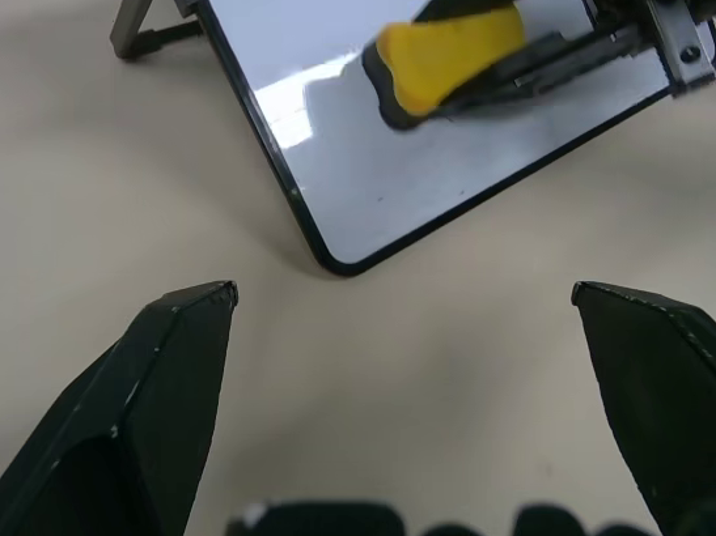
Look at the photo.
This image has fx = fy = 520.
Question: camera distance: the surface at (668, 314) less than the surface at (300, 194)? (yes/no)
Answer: Yes

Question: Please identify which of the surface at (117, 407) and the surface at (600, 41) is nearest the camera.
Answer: The surface at (117, 407)

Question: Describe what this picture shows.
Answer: Two open dark gripper jaws are over a pale beige surface, with a black-framed whiteboard beyond them and another gripper-like mechanism at the top right by a yellow and black object on the board.

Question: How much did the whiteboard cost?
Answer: The photo doesn't show the whiteboard's price, so I can't tell.

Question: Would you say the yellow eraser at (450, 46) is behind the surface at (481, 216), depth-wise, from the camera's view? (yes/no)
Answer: No

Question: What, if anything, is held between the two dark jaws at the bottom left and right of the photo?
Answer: Nothing is held between them; the jaws are open over the bare tabletop.

